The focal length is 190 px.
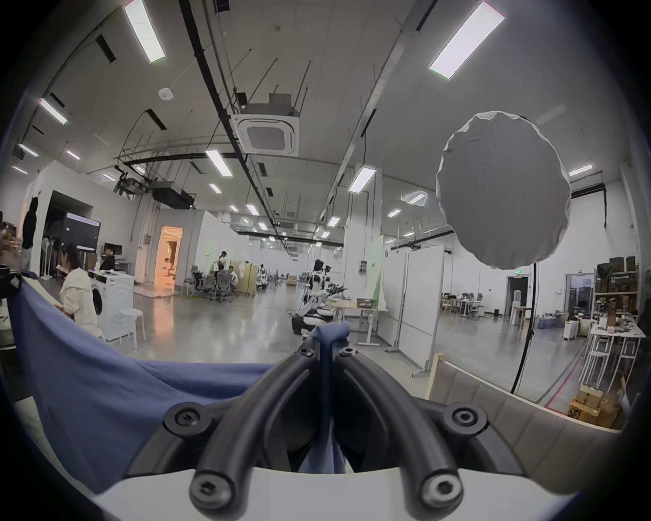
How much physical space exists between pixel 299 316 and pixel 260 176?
649.4 centimetres

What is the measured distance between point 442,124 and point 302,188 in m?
6.20

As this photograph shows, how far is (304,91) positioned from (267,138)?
2151 mm

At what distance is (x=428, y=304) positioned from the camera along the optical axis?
244.2 centimetres

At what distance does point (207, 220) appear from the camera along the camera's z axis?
6.50 m

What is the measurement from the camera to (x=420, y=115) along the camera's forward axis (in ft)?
11.46

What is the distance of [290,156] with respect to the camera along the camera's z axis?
6.10m

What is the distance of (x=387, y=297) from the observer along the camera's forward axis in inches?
150.44

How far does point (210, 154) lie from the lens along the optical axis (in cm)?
323.4

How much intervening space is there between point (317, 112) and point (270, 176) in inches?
158.46

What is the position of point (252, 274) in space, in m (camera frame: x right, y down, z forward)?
(-2.948, 0.551, 7.488)

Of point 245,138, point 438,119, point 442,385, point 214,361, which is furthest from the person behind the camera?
point 438,119

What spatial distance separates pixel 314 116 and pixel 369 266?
13.644 feet

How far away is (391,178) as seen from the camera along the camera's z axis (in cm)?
680.2

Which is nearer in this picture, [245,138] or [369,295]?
[245,138]

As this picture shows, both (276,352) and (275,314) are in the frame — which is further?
(275,314)

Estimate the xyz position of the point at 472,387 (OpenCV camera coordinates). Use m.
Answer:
(0.650, 0.560, 0.562)

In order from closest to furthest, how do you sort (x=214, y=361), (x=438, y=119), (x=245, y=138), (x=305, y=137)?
(x=214, y=361), (x=245, y=138), (x=438, y=119), (x=305, y=137)

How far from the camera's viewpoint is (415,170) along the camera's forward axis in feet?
19.43

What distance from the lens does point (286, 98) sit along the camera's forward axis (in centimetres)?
353.3

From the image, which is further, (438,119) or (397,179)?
(397,179)

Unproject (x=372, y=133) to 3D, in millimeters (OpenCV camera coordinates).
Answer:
(1331, -3607, 4582)

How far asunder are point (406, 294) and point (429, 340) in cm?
101.3
